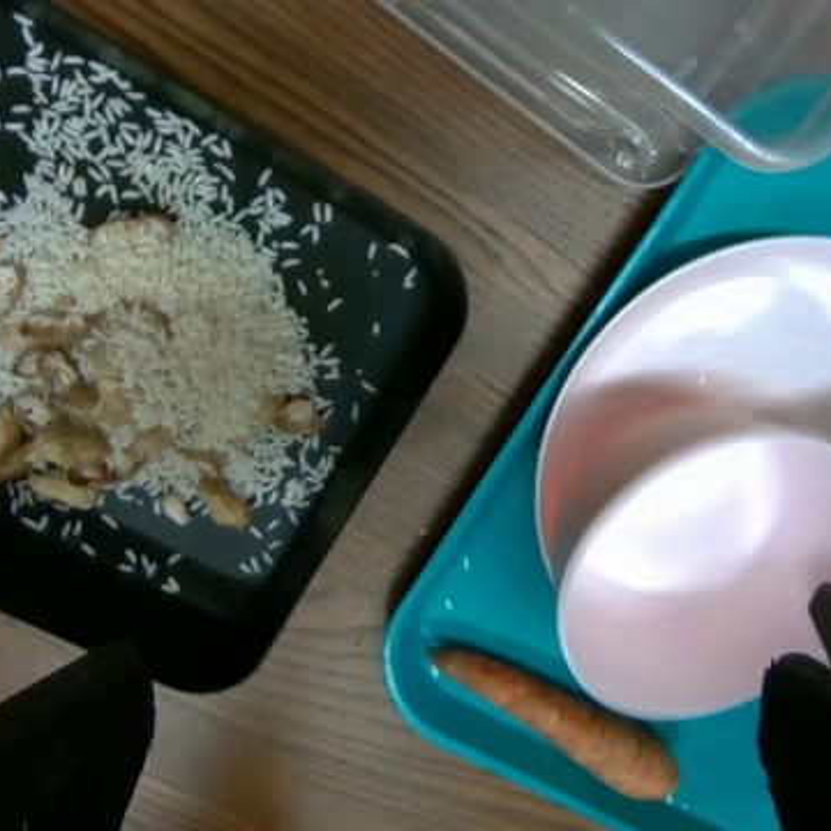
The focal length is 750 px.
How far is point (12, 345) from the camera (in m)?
0.267
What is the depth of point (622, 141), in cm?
26.6
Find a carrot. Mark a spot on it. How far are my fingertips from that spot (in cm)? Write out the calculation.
Where the fingertips would meet: at (451, 683), depth ≈ 9.5 cm
Carrot: at (612, 749), depth ≈ 31.4 cm
Ahead = object depth − fingertip depth = 31.4 − 9.5 = 21.9 cm
Right of the fingertips ≈ 6.5 cm
Down from the fingertips ≈ 10.5 cm
Straight-line distance = √(ahead² + right² + down²) = √(21.9² + 6.5² + 10.5²) = 25.1 cm
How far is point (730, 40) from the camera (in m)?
0.261
